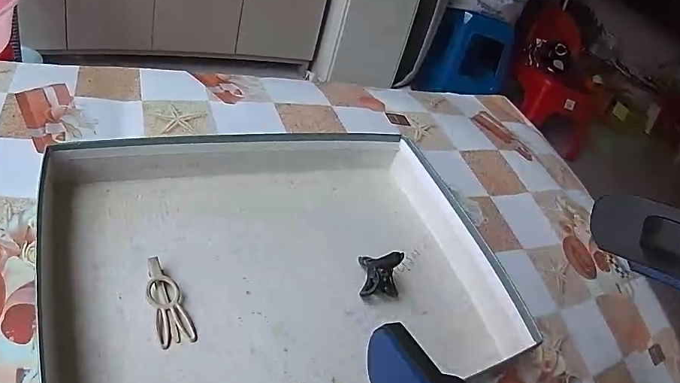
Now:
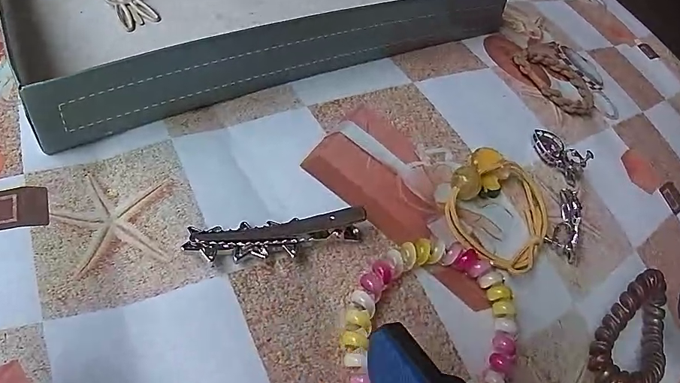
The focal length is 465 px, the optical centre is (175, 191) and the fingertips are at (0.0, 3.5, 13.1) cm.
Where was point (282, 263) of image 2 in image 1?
out of view
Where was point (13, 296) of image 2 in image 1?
out of view
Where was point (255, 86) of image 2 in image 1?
out of view
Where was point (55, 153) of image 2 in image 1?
out of view
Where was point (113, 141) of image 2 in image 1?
out of view
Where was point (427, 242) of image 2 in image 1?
out of view
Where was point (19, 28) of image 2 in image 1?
[56, 323]
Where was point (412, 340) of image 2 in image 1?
out of view
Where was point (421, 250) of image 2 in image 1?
out of view
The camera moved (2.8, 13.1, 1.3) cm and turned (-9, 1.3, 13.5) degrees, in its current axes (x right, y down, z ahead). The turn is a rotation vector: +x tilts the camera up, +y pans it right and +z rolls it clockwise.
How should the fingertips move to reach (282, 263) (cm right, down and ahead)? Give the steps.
Same point in image 1: out of view, so can't triangulate
Depth by eye ≈ 15.3 cm
Right of the camera = (x − centre x) × depth / focal length = (282 − 175) × 15.3 / 465 = 3.5 cm
Down from the camera = (y − centre y) × depth / focal length = (263 − 191) × 15.3 / 465 = 2.4 cm
From the fingertips = (right, down, depth) − fingertips = (3.5, 2.4, 15.3) − (0.0, 3.5, 13.1) = (3.5, -1.1, 2.2) cm
If I closed now, would that point be between the fingertips? no
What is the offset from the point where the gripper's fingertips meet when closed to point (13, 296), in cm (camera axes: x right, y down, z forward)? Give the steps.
Same point in image 1: out of view, so can't triangulate
Depth by eye ≈ 14.7 cm
Right of the camera ≈ -5.4 cm
Down from the camera ≈ 3.5 cm
From the fingertips = (right, down, depth) − fingertips = (-5.4, 3.5, 14.7) − (0.0, 3.5, 13.1) = (-5.4, 0.0, 1.6) cm
If I closed now, would that point be between the fingertips? no
